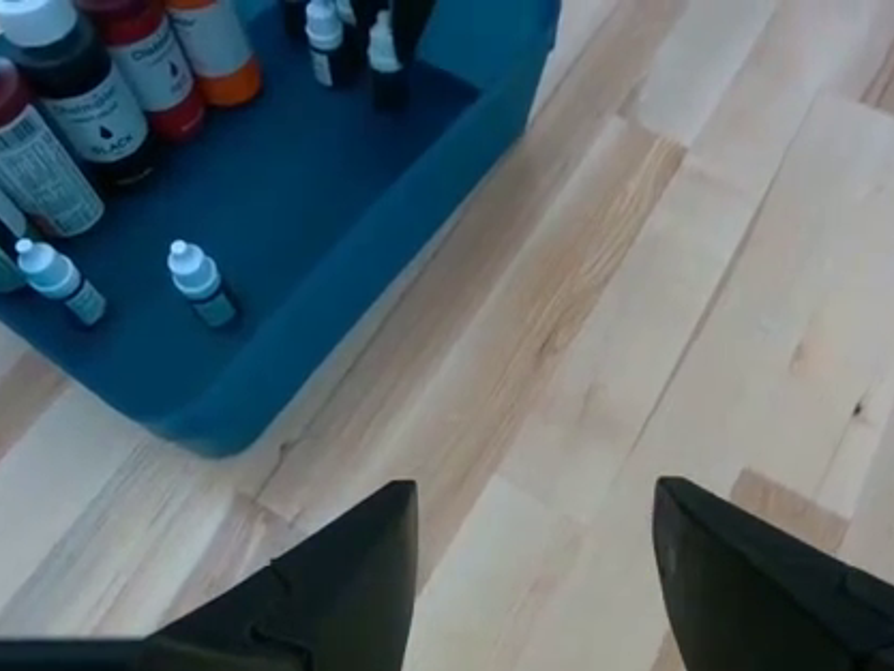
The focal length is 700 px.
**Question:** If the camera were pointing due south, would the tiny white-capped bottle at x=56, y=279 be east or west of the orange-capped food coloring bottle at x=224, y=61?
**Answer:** east

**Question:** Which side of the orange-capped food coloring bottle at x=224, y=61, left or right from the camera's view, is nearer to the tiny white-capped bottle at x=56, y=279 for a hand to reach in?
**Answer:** left

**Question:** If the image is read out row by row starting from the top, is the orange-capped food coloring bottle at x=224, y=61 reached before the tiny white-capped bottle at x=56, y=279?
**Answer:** yes

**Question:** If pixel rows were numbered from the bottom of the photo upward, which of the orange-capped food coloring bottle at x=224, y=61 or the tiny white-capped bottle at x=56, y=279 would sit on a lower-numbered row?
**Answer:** the tiny white-capped bottle

